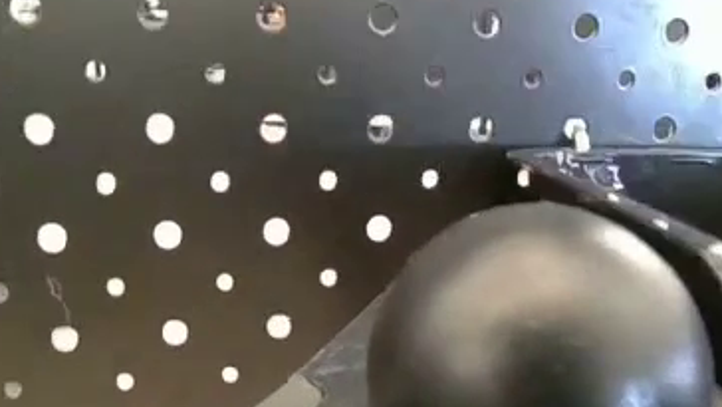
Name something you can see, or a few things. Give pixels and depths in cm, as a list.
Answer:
- peg board (78,141): 15.4 cm

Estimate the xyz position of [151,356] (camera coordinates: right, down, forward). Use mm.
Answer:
(-53, 39, 167)

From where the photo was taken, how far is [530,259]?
63 millimetres

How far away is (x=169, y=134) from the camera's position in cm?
15.5

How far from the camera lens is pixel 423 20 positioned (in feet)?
0.507

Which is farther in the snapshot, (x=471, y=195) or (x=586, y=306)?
(x=471, y=195)

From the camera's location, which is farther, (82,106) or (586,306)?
(82,106)

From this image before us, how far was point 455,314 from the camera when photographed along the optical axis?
0.062 meters

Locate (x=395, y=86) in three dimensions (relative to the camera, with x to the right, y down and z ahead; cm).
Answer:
(0.9, -2.9, 15.8)

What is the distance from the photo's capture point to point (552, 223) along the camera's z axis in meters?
0.067

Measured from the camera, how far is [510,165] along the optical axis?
16.2 cm

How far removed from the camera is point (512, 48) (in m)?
0.159

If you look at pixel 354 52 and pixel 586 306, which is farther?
pixel 354 52

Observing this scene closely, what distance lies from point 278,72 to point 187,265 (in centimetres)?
5.3

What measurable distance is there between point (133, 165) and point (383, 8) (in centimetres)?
7.0

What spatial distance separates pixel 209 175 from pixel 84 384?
63 mm

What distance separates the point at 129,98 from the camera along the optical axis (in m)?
0.153

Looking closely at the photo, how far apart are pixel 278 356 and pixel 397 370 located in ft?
0.367
